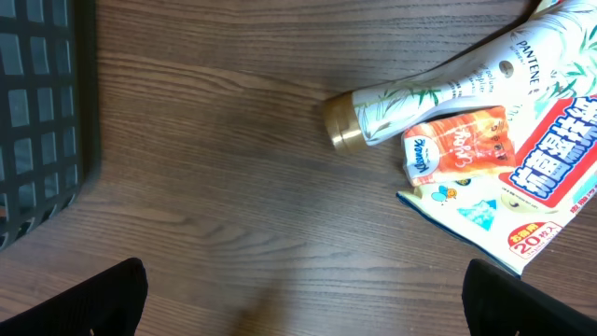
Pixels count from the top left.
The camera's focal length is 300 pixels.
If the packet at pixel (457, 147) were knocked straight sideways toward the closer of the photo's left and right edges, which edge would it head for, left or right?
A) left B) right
B) right
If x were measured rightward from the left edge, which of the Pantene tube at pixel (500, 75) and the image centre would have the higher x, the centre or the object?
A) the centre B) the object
B) the object
